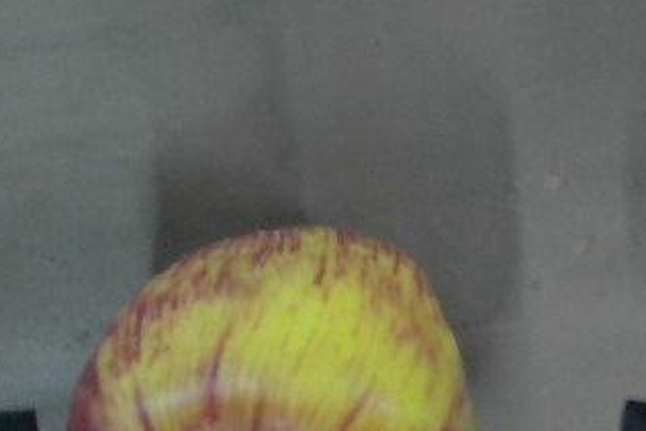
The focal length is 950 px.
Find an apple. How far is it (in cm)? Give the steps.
Location: (270, 419)
Endpoints: (72, 402), (469, 402)
Size in pixels = 469 - 72 = 397 px
Physical size ≈ 5.7 cm
Depth = focal length × physical size / size in pixels = 950 × 5.7 / 397 = 13.6 cm
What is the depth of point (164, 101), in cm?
18.5
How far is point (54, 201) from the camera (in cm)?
18.8
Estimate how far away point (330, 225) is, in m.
0.187
